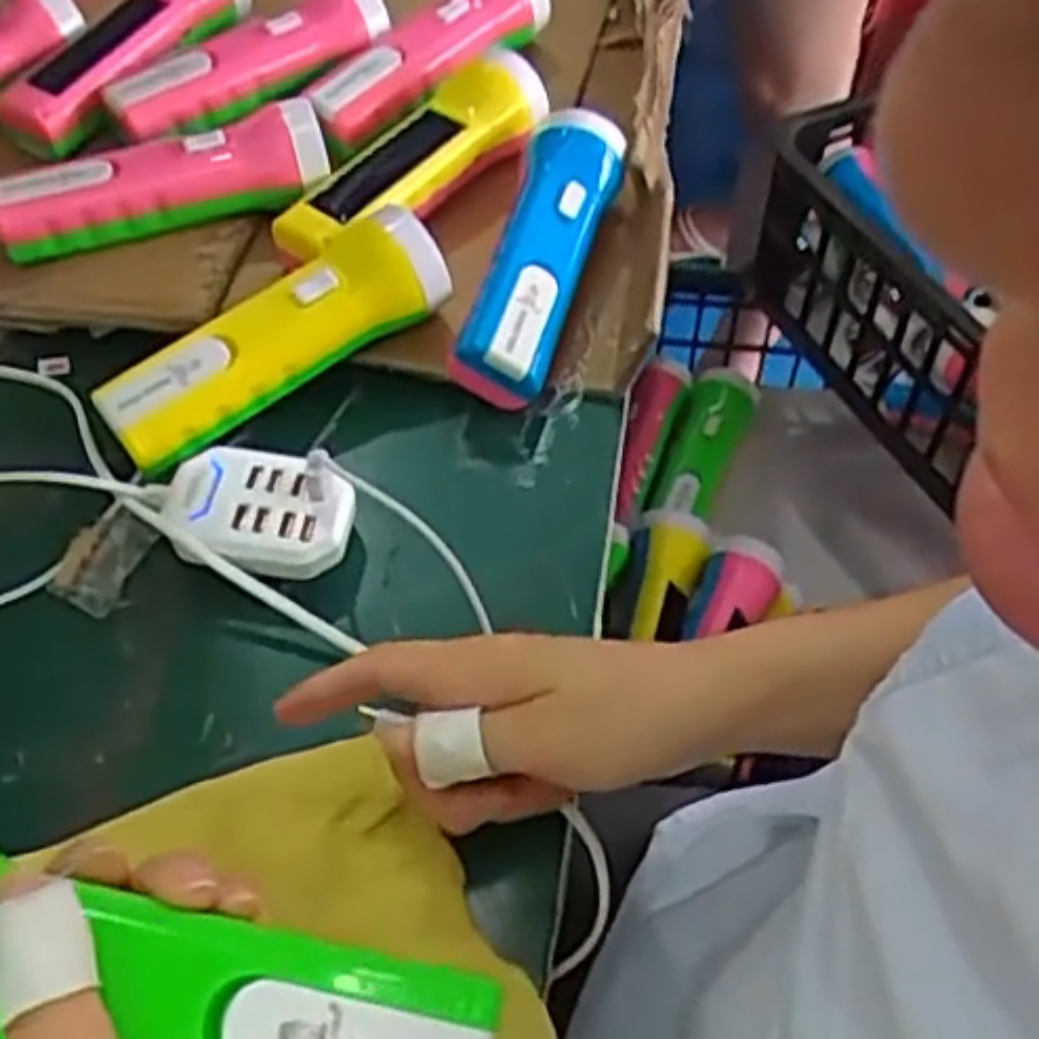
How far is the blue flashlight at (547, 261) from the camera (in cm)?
57.8
